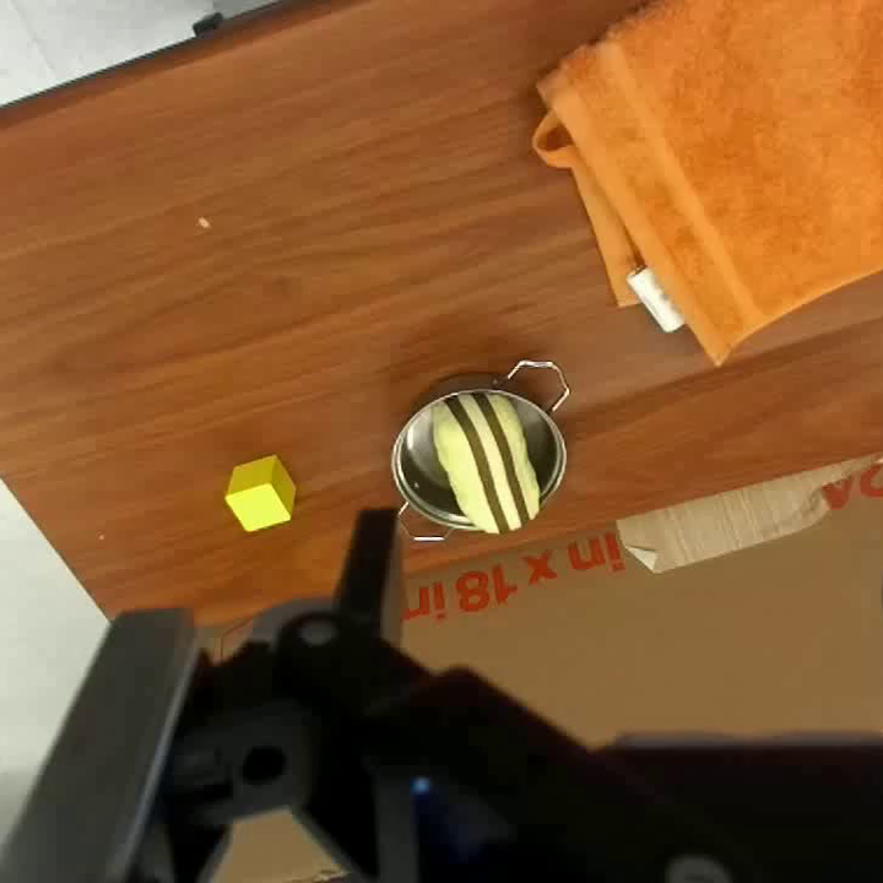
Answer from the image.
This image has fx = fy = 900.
- true width of the yellow block located at (261, 493): 0.041m
- the striped toy located at (486, 460) longest visible dimension: 0.084m
- the striped toy located at (486, 460) width, estimated: 0.045m
- Distance (the striped toy located at (486, 460), the orange towel located at (795, 147)): 0.218m
